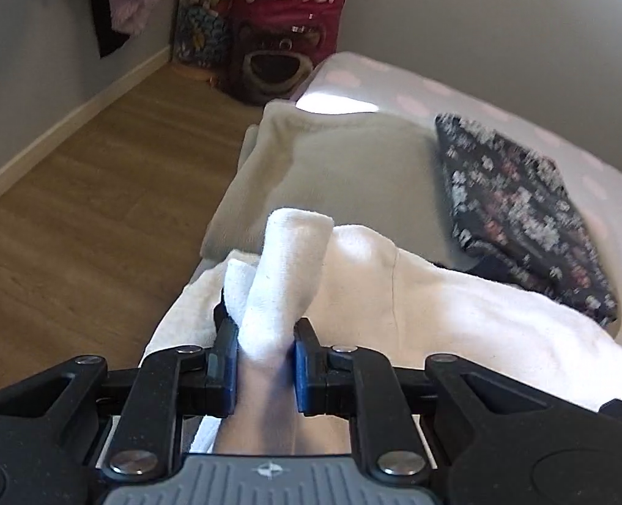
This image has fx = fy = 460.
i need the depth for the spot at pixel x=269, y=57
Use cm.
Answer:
149.7 cm or so.
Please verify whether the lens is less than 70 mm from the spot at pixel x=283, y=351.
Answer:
No.
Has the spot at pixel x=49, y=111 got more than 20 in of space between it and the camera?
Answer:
Yes.
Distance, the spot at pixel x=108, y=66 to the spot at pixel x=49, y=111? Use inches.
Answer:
I get 12.0 in.
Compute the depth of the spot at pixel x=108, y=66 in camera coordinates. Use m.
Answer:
Somewhere near 1.302 m.
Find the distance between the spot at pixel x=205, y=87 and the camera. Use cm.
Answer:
Estimated at 162.8 cm.
